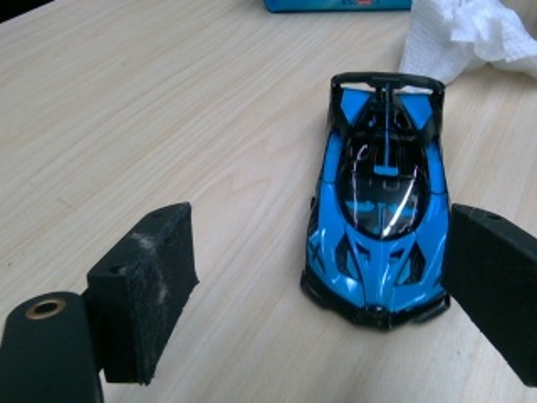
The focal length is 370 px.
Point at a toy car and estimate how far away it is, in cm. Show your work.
Position in the image: (376, 232)
Endpoints: (312, 200), (447, 200)
Span in pixels = 447 - 312 = 135 px
Real span ≈ 6.5 cm
Distance from the camera = focal length · real span / span in pixels = 370 · 6.5 / 135 = 17.8 cm
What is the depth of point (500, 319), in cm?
7.8
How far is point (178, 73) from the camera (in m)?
0.30
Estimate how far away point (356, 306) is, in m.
0.15
